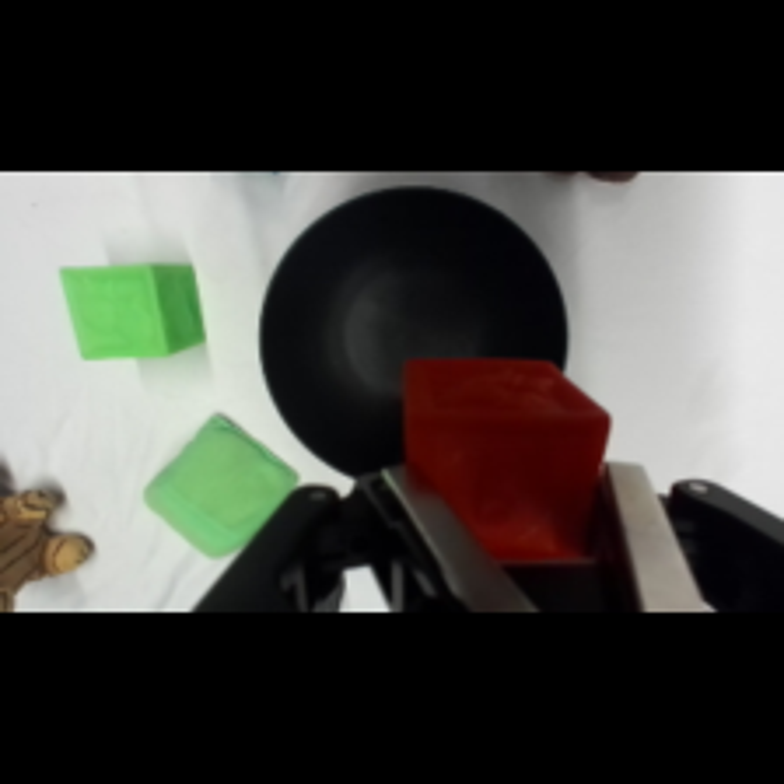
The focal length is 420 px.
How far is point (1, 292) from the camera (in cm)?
31.0
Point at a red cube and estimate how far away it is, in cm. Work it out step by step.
Pixel: (516, 449)
Edge pixels: (407, 462), (600, 462)
Span in the image = 600 - 407 = 193 px
True span: about 4.9 cm
Distance from the camera = focal length * true span / span in the image = 420 * 4.9 / 193 = 10.7 cm
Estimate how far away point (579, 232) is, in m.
0.279
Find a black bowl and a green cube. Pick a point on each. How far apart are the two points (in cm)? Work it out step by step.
Black bowl: pixel (390, 278), depth: about 28.8 cm
Green cube: pixel (145, 313), depth: about 25.7 cm
Offset in the image plane: about 15.1 cm
Depth offset = 28.8 - 25.7 = 3.1 cm
Total distance = sqrt(offset in the image plane^2 + depth offset^2) = sqrt(15.1^2 + 3.1^2) = 15.4 cm
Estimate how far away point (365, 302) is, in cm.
29.3
